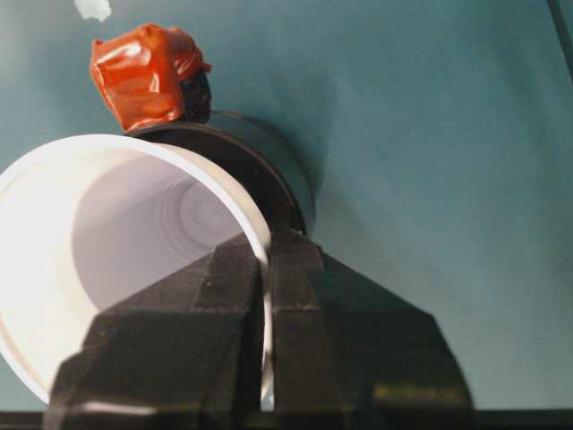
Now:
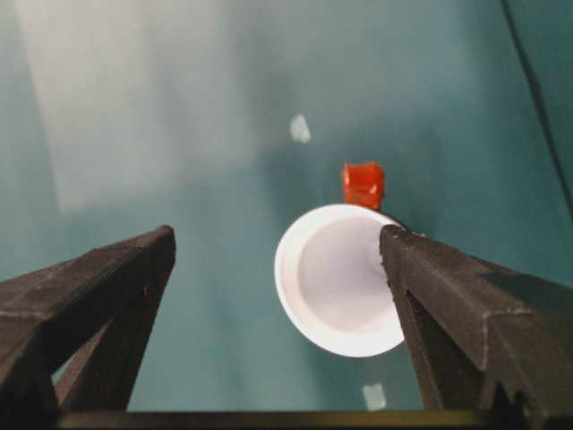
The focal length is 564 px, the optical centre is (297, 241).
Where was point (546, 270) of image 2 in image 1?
[546, 194]
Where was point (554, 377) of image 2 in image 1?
on the gripper
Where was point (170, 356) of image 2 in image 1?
out of view
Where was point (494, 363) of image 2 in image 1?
on the gripper
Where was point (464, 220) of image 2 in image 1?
[405, 125]
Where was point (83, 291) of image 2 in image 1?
on the gripper
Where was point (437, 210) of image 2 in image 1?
[357, 111]
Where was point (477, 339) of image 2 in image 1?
on the gripper
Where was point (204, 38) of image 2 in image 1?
out of view
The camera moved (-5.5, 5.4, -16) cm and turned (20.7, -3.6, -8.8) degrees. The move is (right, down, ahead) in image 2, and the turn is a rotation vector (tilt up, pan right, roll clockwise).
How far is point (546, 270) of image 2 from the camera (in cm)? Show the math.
In image 1: (546, 194)
Lens distortion: small
Without the rotation = (546, 194) rotated by (-20.7, 3.6, 8.8) degrees = (592, 449)
Parallax in y = 449 - 270 = 179 px
Pixels from centre = 449 - 241 = 208 px
Depth = (focal length * move down - pixels from centre * move ahead) / parallax = (564 * 5.4 - 208 * (-16)) / 179 = (3045.6 - (-3328)) / 179 = 6373.6 / 179 = 35.6 cm
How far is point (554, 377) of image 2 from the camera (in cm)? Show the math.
In image 1: it moves with the camera, so can't triangulate
Estimated depth: about 5.8 cm
